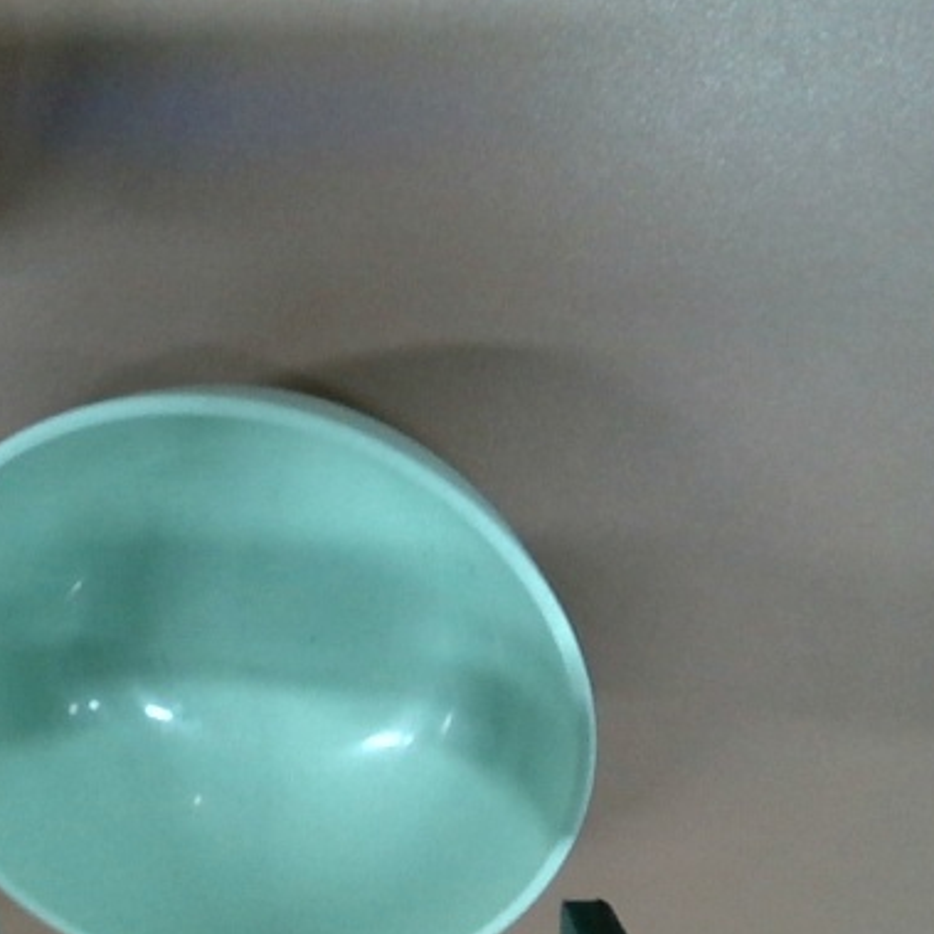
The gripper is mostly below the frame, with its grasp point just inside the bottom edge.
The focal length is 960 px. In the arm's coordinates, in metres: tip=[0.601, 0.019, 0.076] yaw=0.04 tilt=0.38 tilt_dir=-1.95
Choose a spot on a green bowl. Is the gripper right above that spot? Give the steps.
Green bowl: pixel (237, 693)
Going straight down, the gripper lands at: (348, 673)
Gap right in the picture ~ -0.027 m
Gap up in the picture ~ -0.008 m
Picture right, in the arm's axes = (cos(yaw), sin(yaw)) = (cos(0.04), sin(0.04)) = (0.999, 0.040)
Picture up, in the arm's axes = (-sin(yaw), cos(yaw)) = (-0.040, 0.999)
Move = gap right * picture right + gap up * picture up = -0.027 * (0.999, 0.040) + (-0.008) * (-0.040, 0.999) = (-0.027, -0.009) m
Goal = tip + move = (0.601, 0.019) + (-0.027, -0.009) = (0.574, 0.010) m
Distance to move = sqrt((-0.027)**2 + (-0.009)**2) = 0.028 m
Lined up (within 0.02 m)? 0.028 >= 0.02, so no
